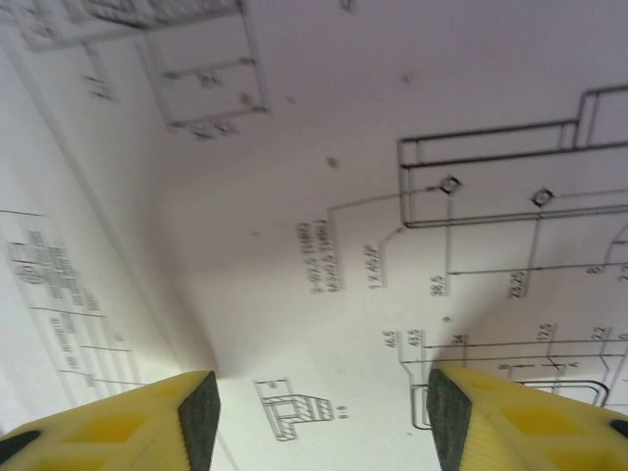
Input: Is pixel x=347, y=451 set back farther from the camera than pixel x=2, y=207? True or false?
Output: true
Input: How far is pixel x=109, y=263 from me, looking through this camera?
Output: around 3.2 inches
Input: Find the real distance, not the image one, between pixel x=2, y=207 and pixel x=577, y=385.
Output: around 5.2 inches
Input: What depth does the camera see pixel x=492, y=376 at?
Output: around 3.2 inches
Input: Give me the depth of pixel x=332, y=376.
Output: around 3.8 inches
Input: How much distance lies between pixel x=492, y=376 and pixel x=109, y=263, point to point?
Output: around 3.4 inches
Input: Estimate how far from the lens pixel x=577, y=385 is.
Output: around 3.5 inches
Input: Need depth of pixel x=136, y=240 from the camera.
Output: around 3.0 inches
